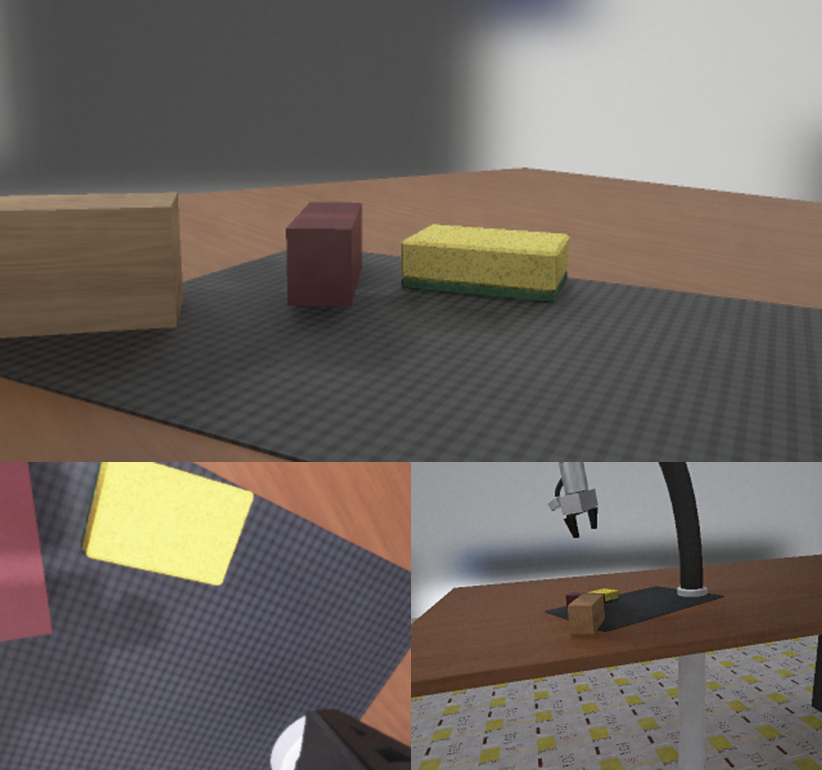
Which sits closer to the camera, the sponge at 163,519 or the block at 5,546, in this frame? The block.
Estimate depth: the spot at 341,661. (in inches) ~15.8in.
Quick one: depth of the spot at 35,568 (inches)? ~8.4in.
